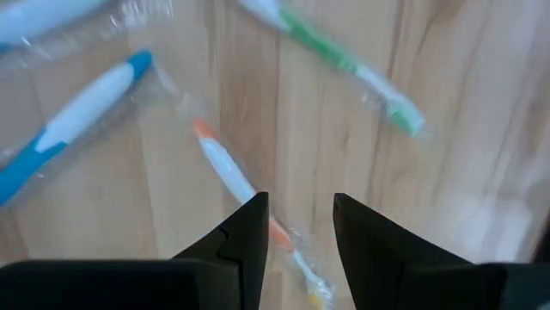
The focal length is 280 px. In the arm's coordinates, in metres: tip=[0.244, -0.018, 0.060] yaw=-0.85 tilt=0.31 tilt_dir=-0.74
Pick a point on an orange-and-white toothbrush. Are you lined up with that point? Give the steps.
Orange-and-white toothbrush: pixel (224, 164)
Spot straight below the gripper: (256, 149)
Gap right in the image: about -0.020 m
Gap up in the image: about -0.008 m
Image right, in the arm's axes = (cos(yaw), sin(yaw)) = (cos(-0.85), sin(-0.85)) = (0.660, -0.751)
Image up, in the arm's axes = (-sin(yaw), cos(yaw)) = (0.751, 0.660)
Move = gap right * image right + gap up * image up = -0.020 * (0.660, -0.751) + (-0.008) * (0.751, 0.660) = (-0.019, 0.010) m
Target = tip + move = (0.244, -0.018) + (-0.019, 0.010) = (0.225, -0.008) m
Distance to move = sqrt((-0.019)^2 + 0.010^2) = 0.021 m
Lined up (within 0.02 m)? 0.021 >= 0.02, so no
